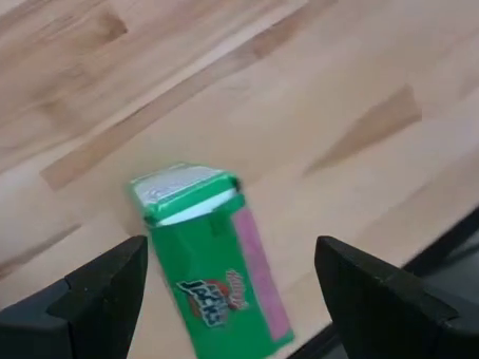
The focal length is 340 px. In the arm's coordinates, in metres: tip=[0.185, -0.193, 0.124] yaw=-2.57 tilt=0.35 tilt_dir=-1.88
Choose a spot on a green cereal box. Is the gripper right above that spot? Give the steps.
Green cereal box: pixel (208, 277)
Where the gripper would land: (218, 237)
Gap right in the image: about -0.003 m
Gap up in the image: about -0.016 m
Image right, in the arm's axes = (cos(yaw), sin(yaw)) = (cos(-2.57), sin(-2.57)) = (-0.841, -0.541)
Image up, in the arm's axes = (-sin(yaw), cos(yaw)) = (0.541, -0.841)
Move = gap right * image right + gap up * image up = -0.003 * (-0.841, -0.541) + (-0.016) * (0.541, -0.841) = (-0.006, 0.015) m
Goal = tip + move = (0.185, -0.193) + (-0.006, 0.015) = (0.179, -0.178) m
Distance to move = sqrt((-0.006)^2 + 0.015^2) = 0.016 m
Lined up (within 0.02 m)? 0.016 < 0.02, so yes
